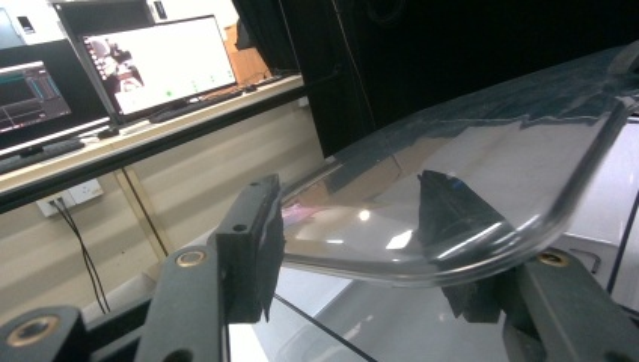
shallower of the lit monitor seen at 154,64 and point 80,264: point 80,264
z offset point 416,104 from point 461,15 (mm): 263
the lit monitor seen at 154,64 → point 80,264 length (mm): 900
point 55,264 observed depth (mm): 1050
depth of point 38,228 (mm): 1010
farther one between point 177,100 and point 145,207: point 177,100
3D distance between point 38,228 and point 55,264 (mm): 131
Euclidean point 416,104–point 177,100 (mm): 1112
